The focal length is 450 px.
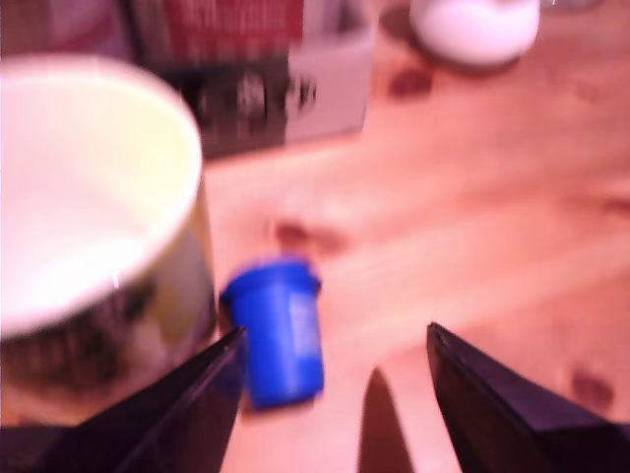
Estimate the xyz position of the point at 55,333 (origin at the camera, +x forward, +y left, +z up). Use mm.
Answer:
(86, 50, -19)

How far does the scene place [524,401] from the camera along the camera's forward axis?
0.09 meters

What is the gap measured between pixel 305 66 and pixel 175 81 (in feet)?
0.18

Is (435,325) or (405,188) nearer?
(435,325)

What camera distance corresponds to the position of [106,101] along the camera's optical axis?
5.09 inches

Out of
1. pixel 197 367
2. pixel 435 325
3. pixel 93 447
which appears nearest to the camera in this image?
pixel 93 447

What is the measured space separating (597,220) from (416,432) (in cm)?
14.1

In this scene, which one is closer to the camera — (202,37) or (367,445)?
(367,445)

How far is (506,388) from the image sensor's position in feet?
0.30

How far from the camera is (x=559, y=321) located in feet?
0.58

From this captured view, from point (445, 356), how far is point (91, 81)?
122mm

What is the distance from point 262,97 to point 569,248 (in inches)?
6.06

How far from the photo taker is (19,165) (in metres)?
0.14

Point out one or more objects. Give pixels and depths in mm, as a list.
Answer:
- cup (94,207): 159 mm

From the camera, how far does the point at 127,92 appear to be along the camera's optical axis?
12.5 centimetres

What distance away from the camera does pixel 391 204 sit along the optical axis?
213 millimetres

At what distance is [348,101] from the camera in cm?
22.0

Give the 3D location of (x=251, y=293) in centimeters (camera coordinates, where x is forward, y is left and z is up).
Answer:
(14.4, 2.0, -1.8)
